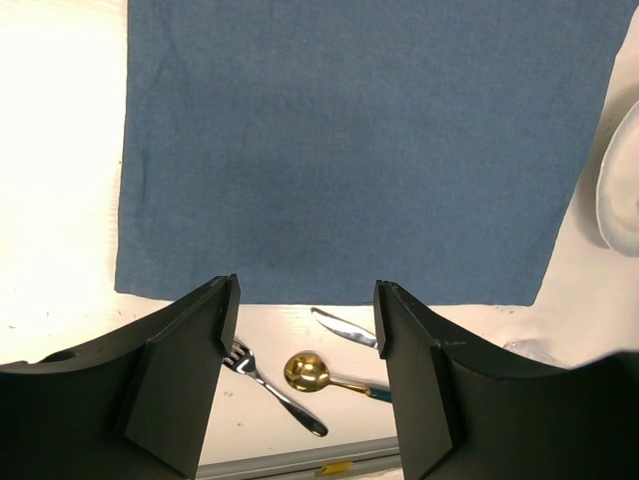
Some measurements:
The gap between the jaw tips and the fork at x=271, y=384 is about 28 cm.
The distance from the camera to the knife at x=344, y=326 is 41 cm.
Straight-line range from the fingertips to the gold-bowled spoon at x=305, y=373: 28 cm.
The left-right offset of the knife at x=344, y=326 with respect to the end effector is 3 cm right.
